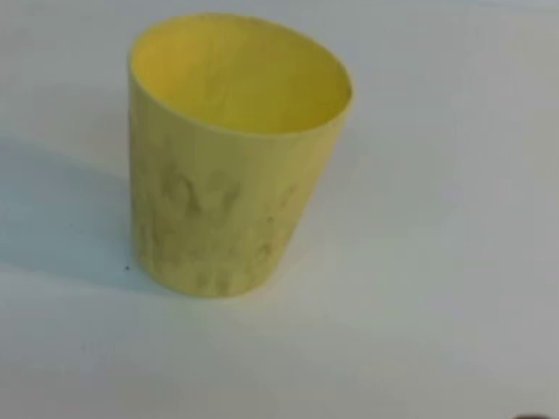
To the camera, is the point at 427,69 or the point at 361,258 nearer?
the point at 361,258

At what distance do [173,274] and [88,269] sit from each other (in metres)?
0.035

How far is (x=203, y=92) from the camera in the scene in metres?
0.340

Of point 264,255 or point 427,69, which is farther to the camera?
point 427,69

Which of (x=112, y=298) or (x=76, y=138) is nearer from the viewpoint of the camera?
(x=112, y=298)

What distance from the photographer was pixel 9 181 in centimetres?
36.1

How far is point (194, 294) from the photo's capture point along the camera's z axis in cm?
33.2

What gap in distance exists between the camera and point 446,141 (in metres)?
0.463

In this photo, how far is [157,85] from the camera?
319mm

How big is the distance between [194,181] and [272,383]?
3.18 inches

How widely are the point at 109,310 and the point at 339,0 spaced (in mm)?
306

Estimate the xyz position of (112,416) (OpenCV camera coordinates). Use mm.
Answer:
(-55, 68, 285)

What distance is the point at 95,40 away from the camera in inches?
18.05

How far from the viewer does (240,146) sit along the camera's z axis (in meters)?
0.271

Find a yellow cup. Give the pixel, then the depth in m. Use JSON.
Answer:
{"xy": [230, 152], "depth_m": 0.272}

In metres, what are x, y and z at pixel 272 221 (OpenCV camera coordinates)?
(-0.002, 0.004, 0.308)

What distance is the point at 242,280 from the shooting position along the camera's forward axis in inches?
13.09

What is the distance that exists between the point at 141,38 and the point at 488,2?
0.358 metres
